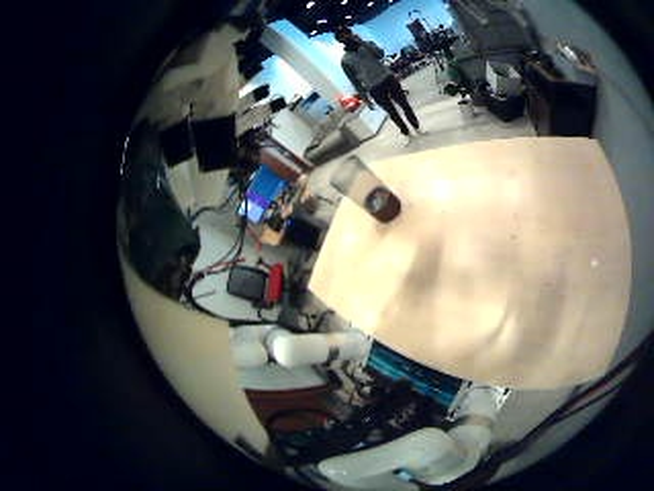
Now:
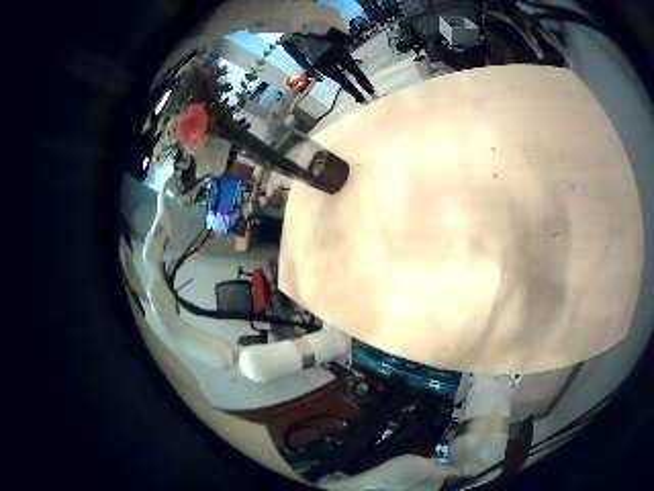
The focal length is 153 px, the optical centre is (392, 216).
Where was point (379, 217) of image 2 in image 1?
[419, 252]
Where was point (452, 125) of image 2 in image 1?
[488, 190]
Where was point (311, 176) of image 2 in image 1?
[370, 207]
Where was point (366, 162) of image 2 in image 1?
[415, 204]
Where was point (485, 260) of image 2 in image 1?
[494, 298]
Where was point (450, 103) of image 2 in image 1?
[489, 169]
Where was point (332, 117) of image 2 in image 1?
[376, 143]
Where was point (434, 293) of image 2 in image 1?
[452, 317]
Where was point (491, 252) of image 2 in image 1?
[499, 293]
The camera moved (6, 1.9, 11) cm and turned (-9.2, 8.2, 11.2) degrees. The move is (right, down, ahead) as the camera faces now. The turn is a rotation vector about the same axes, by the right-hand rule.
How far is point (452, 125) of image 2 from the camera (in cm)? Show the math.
Same point in image 1: (488, 190)
Lens distortion: too large to triangulate
Estimated depth ≈ 31.0 cm
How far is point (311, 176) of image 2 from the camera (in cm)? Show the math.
Same point in image 1: (370, 207)
Lens distortion: too large to triangulate
Estimated depth ≈ 36.1 cm
